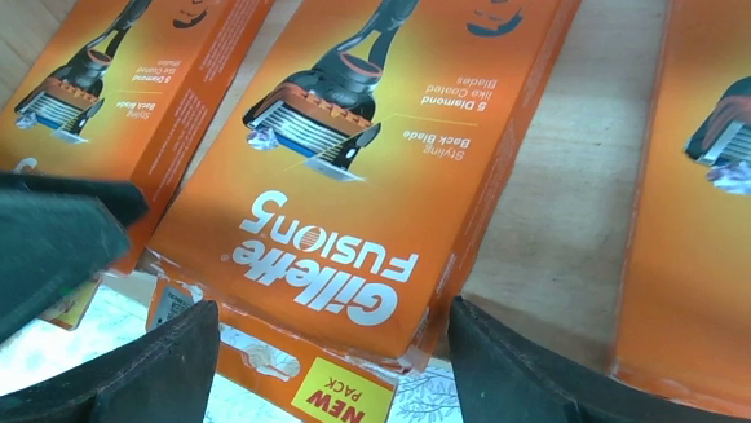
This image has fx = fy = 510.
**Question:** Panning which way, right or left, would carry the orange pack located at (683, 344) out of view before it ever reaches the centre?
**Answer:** left

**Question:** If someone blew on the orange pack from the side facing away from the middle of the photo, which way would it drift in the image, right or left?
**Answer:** left

